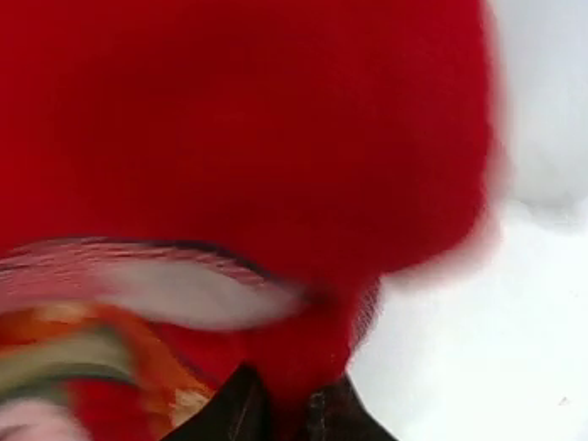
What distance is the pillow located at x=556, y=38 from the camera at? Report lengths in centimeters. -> 23.1 centimeters.
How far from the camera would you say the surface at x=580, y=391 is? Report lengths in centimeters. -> 26.2 centimeters.
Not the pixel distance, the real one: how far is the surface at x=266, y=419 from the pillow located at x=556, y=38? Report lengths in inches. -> 6.9 inches.
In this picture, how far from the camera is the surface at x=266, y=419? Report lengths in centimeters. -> 12.5 centimeters.
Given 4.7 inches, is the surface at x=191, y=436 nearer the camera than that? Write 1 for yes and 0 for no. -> 1
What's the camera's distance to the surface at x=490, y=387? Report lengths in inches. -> 10.4 inches.
